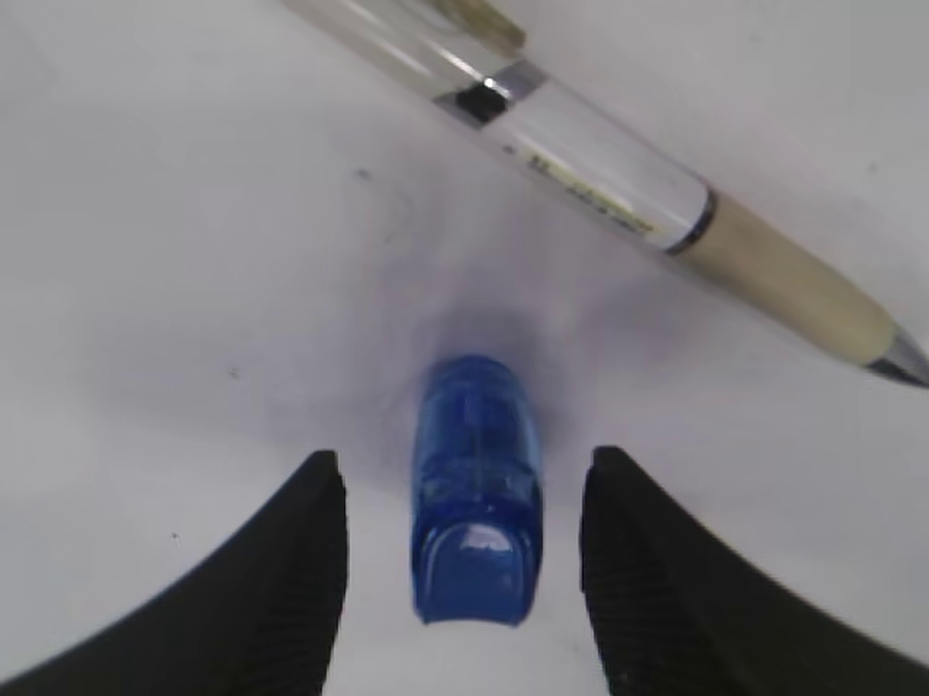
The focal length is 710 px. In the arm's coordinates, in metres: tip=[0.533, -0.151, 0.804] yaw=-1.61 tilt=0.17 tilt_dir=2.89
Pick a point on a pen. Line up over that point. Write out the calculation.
Pen: at (640, 205)
Going straight down, the gripper lands at: (460, 470)
Gap right in the picture ≈ 0.026 m
Gap up in the picture ≈ 0.045 m
Picture right, in the arm's axes = (cos(yaw), sin(yaw)) = (cos(-1.61), sin(-1.61)) = (-0.039, -0.999)
Picture up, in the arm's axes = (-sin(yaw), cos(yaw)) = (0.999, -0.039)
Move = gap right × picture right + gap up × picture up = 0.026 × (-0.039, -0.999) + 0.045 × (0.999, -0.039) = (0.044, -0.028) m
Target = tip + move = (0.533, -0.151) + (0.044, -0.028) = (0.577, -0.179) m
Length of the move = √(0.044² + (-0.028)²) = 0.052 m
Lined up before the move (within 0.02 m)? 0.052 ≥ 0.02, so no
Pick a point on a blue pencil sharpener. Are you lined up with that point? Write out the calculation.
Blue pencil sharpener: at (475, 487)
Going straight down, the gripper lands at: (460, 470)
Gap right in the picture ≈ 0.002 m
Gap up in the picture ≈ 0.014 m (measured parallel to the ground, though from here the point appears below the landing spot)
Picture right, in the arm's axes = (cos(yaw), sin(yaw)) = (cos(-1.61), sin(-1.61)) = (-0.039, -0.999)
Picture up, in the arm's axes = (-sin(yaw), cos(yaw)) = (0.999, -0.039)
Move = gap right × picture right + gap up × picture up = 0.002 × (-0.039, -0.999) + 0.014 × (0.999, -0.039) = (0.014, -0.003) m
Target = tip + move = (0.533, -0.151) + (0.014, -0.003) = (0.547, -0.154) m
Length of the move = √(0.014² + (-0.003)²) = 0.014 m
Lined up (within 0.02 m)? 0.014 < 0.02, so yes
